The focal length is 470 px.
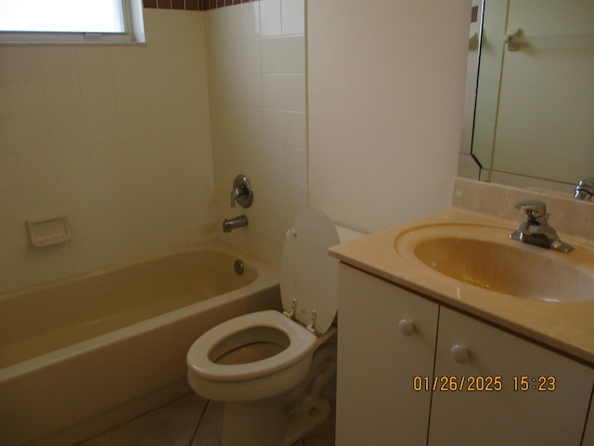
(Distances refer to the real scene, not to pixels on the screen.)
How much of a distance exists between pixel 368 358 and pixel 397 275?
28 cm

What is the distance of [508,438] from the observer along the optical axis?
0.92 m

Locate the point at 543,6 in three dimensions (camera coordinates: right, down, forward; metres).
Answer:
(0.65, -0.57, 1.23)

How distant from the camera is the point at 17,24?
2072 mm

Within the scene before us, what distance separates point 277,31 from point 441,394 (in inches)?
62.6

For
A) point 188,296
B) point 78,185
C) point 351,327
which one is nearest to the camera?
point 351,327

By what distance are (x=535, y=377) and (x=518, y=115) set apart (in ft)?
2.56

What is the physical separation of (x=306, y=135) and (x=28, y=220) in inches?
52.1

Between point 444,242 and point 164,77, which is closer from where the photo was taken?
point 444,242

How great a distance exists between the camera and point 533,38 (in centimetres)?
127

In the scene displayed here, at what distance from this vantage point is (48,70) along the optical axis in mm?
2053

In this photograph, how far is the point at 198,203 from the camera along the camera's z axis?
267 centimetres

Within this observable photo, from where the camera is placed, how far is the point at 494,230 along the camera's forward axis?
1.32m

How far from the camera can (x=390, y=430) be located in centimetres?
120

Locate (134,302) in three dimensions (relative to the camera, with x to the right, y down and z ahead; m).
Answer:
(-0.87, 0.42, 2.49)

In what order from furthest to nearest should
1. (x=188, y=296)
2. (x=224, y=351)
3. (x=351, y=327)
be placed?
(x=188, y=296)
(x=224, y=351)
(x=351, y=327)

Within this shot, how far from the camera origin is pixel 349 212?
1.88m

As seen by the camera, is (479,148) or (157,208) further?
(157,208)

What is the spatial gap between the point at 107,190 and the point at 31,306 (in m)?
0.65

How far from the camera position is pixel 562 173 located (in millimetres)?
1269

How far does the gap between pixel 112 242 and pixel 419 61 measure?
1.74m

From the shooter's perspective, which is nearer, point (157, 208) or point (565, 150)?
point (565, 150)

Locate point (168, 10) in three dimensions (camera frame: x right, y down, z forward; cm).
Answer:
(-64, -105, 231)
